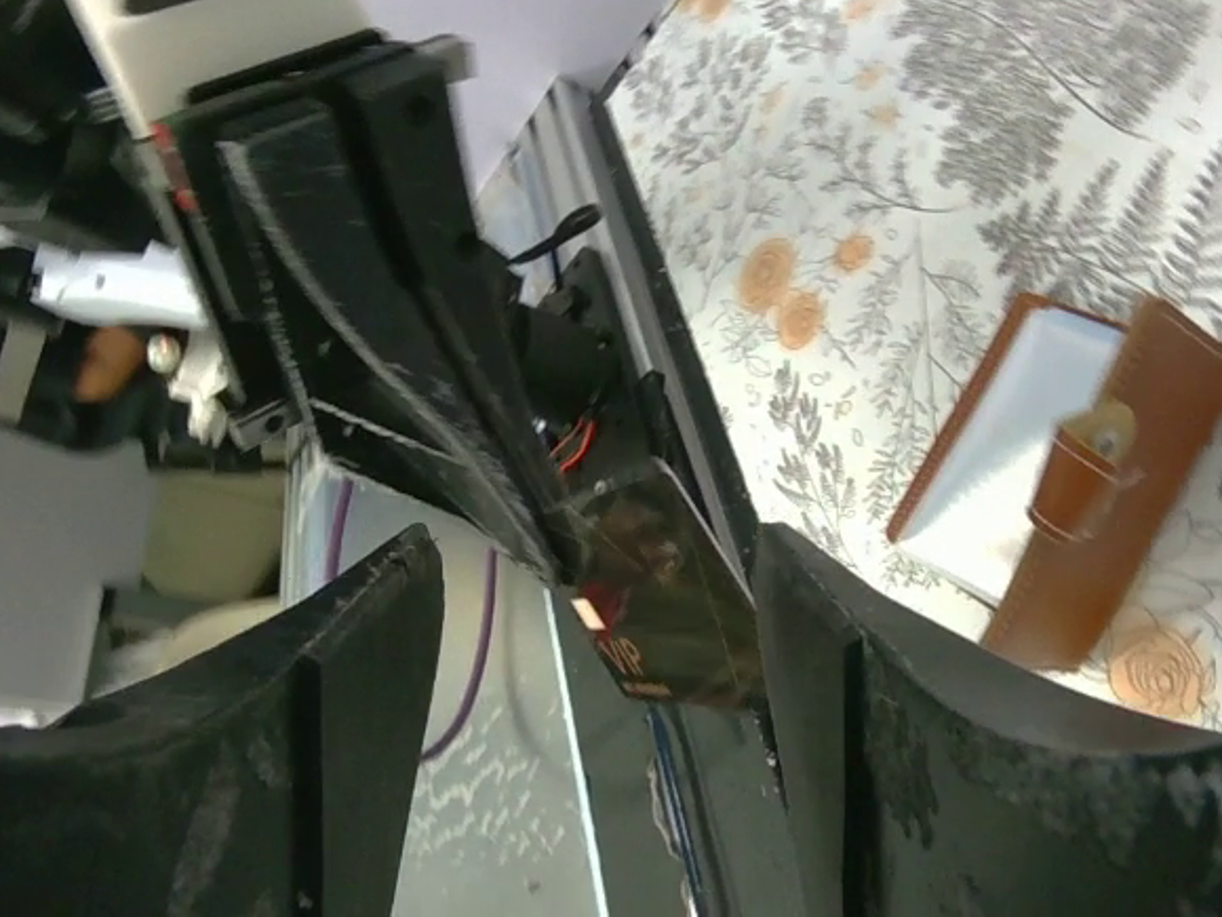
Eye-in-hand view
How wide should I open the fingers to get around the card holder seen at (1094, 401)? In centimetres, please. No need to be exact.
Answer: Around 8 centimetres.
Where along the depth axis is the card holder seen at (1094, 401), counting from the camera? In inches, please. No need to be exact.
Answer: Around 10 inches.
